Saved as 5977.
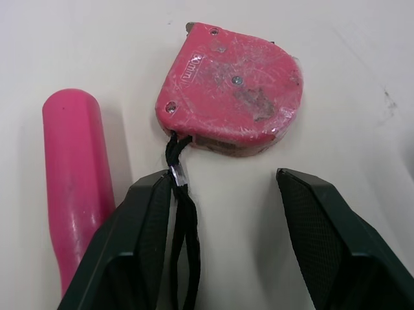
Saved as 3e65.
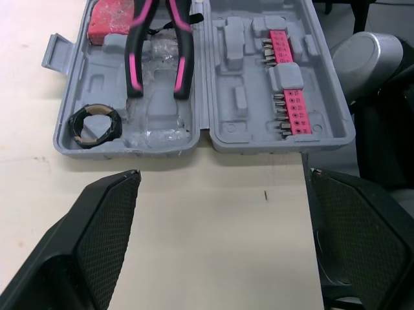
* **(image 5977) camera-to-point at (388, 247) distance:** 6 cm
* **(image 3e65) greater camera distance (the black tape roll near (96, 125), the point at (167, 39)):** the point at (167, 39)
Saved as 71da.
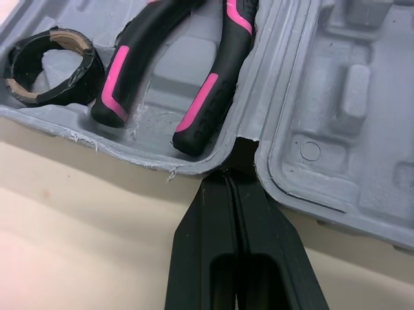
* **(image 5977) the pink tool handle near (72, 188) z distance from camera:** 9 cm
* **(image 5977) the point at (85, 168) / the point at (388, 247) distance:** 9 cm
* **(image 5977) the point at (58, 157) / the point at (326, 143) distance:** 11 cm
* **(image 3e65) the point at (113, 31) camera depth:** 26 cm
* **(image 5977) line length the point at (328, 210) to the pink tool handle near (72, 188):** 8 cm
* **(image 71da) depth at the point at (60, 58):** 12 cm
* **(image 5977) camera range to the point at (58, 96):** 10 cm
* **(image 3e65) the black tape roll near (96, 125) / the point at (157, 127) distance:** 5 cm
